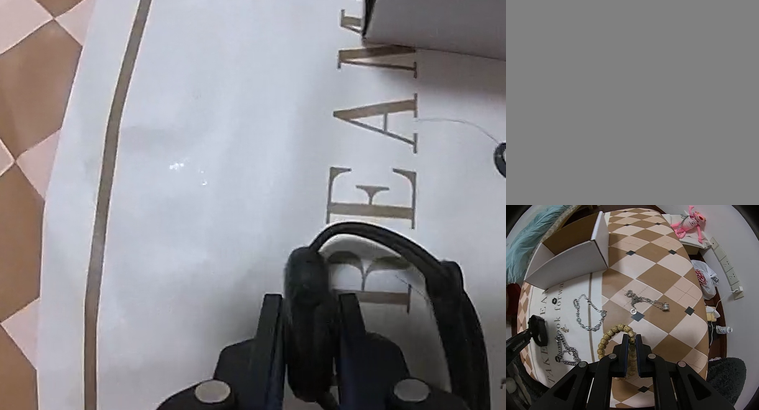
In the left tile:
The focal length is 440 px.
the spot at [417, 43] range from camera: 136 millimetres
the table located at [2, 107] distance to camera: 154 millimetres
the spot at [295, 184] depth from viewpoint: 137 millimetres
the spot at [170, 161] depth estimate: 143 millimetres
